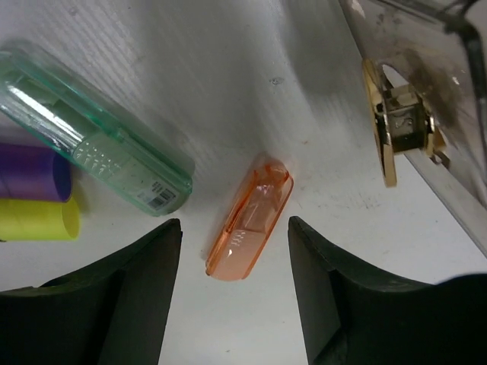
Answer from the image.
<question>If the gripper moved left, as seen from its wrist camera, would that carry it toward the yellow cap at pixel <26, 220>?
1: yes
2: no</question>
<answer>1</answer>
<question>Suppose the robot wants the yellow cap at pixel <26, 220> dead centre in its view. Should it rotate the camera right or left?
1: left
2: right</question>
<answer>1</answer>
